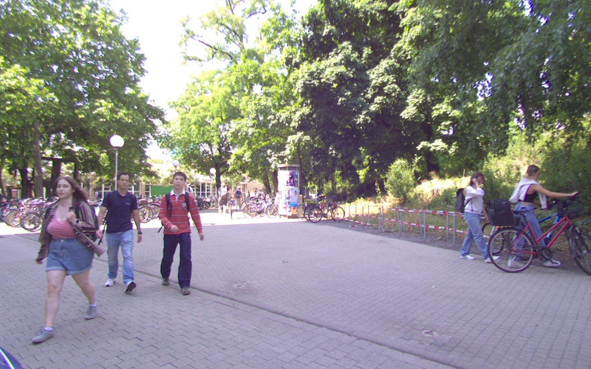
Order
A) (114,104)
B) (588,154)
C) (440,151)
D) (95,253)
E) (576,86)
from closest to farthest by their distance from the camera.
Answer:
1. (576,86)
2. (588,154)
3. (95,253)
4. (440,151)
5. (114,104)

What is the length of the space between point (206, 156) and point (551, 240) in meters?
44.3

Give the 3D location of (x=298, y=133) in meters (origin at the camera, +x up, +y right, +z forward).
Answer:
(2.65, 0.20, 19.63)

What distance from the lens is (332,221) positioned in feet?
52.9

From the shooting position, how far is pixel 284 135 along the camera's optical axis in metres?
24.5

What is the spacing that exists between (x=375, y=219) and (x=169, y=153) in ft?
114

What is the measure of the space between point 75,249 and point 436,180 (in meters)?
14.4

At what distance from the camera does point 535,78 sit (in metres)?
5.36

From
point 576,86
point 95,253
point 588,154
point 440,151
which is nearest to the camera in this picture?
point 576,86

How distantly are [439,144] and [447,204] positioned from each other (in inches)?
153

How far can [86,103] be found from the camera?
958 inches

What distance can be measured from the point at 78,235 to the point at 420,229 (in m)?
11.4

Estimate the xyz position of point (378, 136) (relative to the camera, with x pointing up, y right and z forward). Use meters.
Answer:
(2.23, 3.99, 17.71)

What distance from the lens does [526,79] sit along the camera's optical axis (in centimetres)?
545

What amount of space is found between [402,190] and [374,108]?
432cm

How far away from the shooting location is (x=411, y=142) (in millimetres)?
19681

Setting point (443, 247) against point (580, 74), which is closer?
point (580, 74)

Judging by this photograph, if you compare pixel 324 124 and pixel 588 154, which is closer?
pixel 588 154

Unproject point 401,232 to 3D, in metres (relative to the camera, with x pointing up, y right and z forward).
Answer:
(-1.32, 2.99, 10.36)

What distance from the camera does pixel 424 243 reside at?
930 centimetres

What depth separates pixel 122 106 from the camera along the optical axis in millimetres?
23378

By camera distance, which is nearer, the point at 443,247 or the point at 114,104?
the point at 443,247

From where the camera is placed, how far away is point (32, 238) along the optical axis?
12.2 meters
